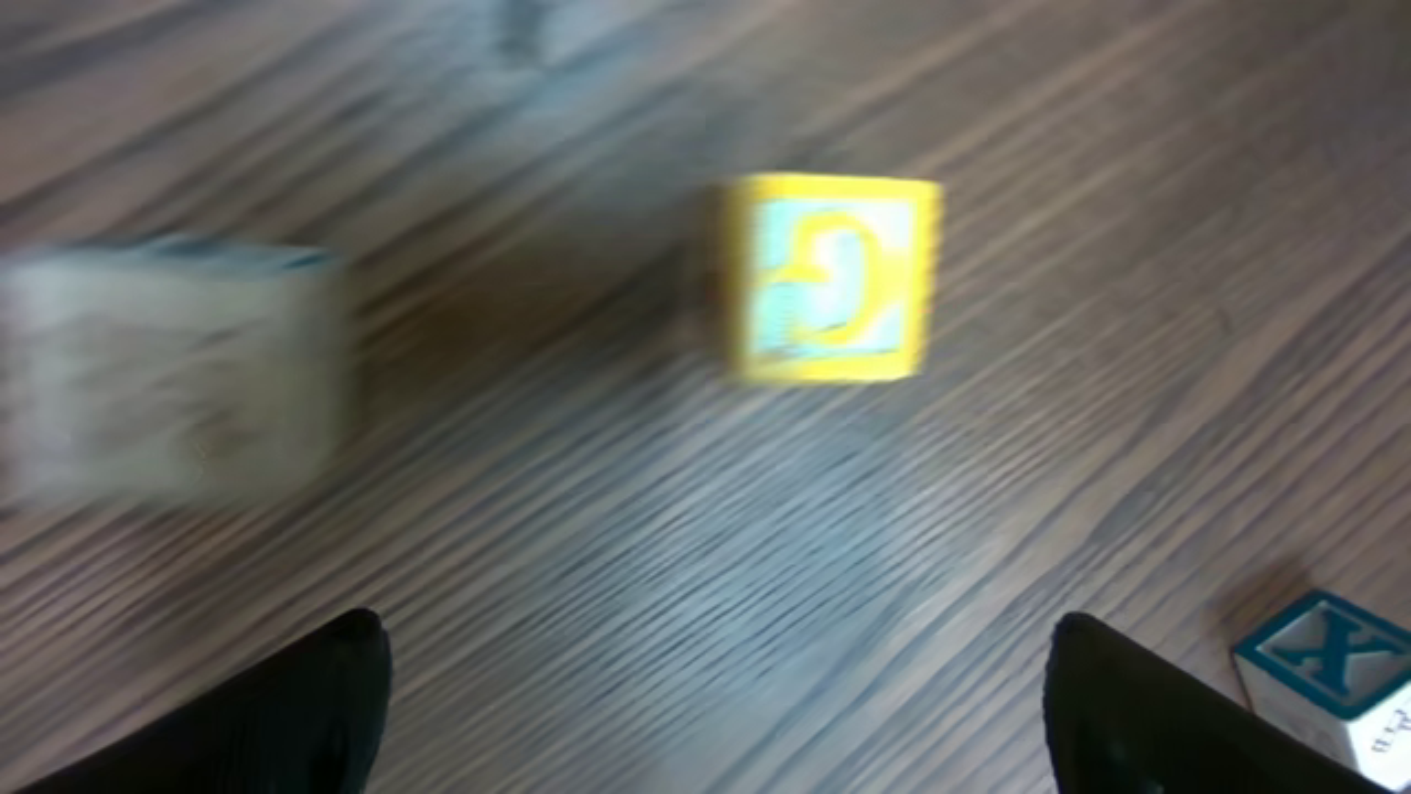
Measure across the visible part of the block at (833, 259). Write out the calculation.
Physical size ≈ 2.9 cm
Edges: (833, 177), (833, 382)
Apparent size = 382 − 177 = 205 px
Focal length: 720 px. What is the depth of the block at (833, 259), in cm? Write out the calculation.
Depth = focal length × physical size / apparent size = 720 × 2.9 / 205 = 10.2 cm
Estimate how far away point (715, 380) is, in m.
0.133
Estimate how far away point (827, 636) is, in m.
0.154
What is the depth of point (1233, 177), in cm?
14.6
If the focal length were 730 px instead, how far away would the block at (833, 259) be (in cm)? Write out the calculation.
Depth = focal length × physical size / apparent size = 730 × 2.9 / 205 = 10.3 cm
